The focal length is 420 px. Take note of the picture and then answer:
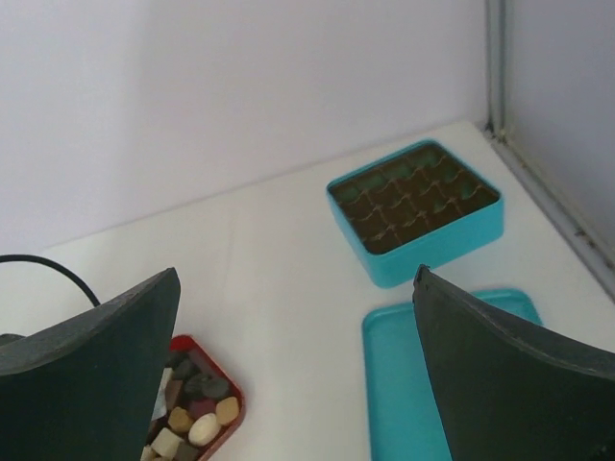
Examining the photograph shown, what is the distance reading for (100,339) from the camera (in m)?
0.09

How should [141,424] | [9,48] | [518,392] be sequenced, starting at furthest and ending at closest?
[9,48]
[141,424]
[518,392]

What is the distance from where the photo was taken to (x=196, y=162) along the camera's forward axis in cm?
75.6

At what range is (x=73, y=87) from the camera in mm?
650

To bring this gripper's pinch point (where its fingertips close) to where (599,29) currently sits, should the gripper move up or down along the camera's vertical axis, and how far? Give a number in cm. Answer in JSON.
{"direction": "up", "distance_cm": 22.4}

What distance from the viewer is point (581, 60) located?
0.47m

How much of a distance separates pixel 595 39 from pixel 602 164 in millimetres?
138

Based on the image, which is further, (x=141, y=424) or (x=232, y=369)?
(x=232, y=369)

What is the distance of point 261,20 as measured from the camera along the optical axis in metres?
0.61

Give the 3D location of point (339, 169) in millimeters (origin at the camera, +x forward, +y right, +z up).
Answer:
(738, 57, 108)

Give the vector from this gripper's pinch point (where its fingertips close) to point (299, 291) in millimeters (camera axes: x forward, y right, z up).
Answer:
(415, -7, -66)

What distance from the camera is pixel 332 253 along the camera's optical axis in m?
0.60

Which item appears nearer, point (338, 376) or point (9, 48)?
point (338, 376)

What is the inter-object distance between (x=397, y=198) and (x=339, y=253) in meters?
0.11

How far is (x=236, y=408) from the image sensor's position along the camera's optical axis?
17.75 inches

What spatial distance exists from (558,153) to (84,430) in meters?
0.64

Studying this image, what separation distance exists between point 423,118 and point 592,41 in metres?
0.31

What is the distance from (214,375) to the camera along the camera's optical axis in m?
0.49

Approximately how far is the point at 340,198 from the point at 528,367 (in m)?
0.52

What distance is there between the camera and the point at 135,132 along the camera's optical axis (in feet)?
2.32

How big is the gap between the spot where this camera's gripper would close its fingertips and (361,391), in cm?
33.3

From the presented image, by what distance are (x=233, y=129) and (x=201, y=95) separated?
7.8 centimetres

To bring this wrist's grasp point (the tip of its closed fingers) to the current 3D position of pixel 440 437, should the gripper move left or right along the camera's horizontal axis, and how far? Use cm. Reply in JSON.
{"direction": "right", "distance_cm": 12.7}

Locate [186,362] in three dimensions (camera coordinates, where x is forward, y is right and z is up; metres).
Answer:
(0.510, -0.150, -0.164)

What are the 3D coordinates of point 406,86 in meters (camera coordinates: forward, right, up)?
(0.692, 0.165, 0.239)

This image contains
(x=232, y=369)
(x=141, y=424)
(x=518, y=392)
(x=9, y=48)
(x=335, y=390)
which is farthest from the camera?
(x=9, y=48)

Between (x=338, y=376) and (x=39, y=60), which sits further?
(x=39, y=60)
